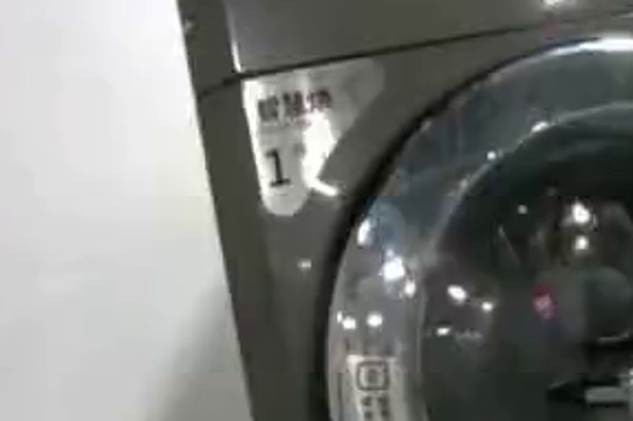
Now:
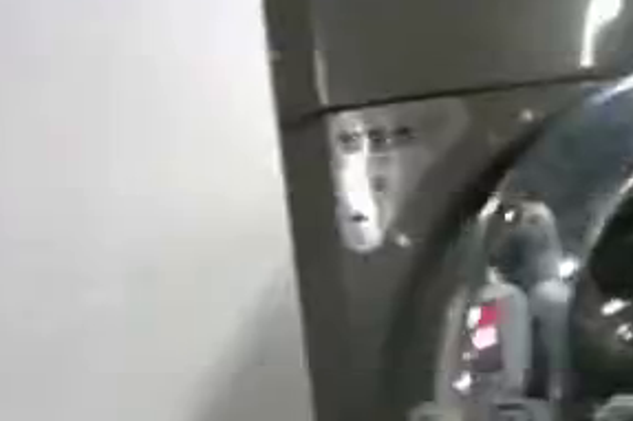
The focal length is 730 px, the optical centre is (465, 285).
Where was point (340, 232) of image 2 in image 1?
[262, 202]
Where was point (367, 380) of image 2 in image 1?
[296, 346]
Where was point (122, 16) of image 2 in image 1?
[60, 4]
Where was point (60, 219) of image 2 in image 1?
[11, 213]
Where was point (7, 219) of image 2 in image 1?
out of view
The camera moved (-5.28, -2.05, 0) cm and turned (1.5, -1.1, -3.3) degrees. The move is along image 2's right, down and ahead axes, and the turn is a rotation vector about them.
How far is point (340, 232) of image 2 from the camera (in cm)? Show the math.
Match in image 1: (262, 202)
Lens distortion: small
Corrected for the turn = (262, 202) rotated by (-1.5, 1.1, 3.3) degrees = (282, 211)
Disparity in x = 282 - 340 = -58 px
Pixels from centre = 282 - 465 = -183 px
Depth = (focal length × move right - pixels from centre × move ahead) / disparity = (730 × (-5.28) - (-183) × 0) / (-58) = (-3854.4 - 0) / (-58) = -3854.4 / (-58) = 66.5 cm
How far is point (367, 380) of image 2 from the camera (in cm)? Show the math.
Match in image 1: (296, 346)
Lens distortion: small
Corrected for the turn = (296, 346) rotated by (-1.5, 1.1, 3.3) degrees = (307, 356)
Disparity in x = 307 - 367 = -60 px
Pixels from centre = 307 - 465 = -158 px
Depth = (focal length × move right - pixels from centre × move ahead) / disparity = (730 × (-5.28) - (-158) × 0) / (-60) = (-3854.4 - 0) / (-60) = -3854.4 / (-60) = 64.2 cm
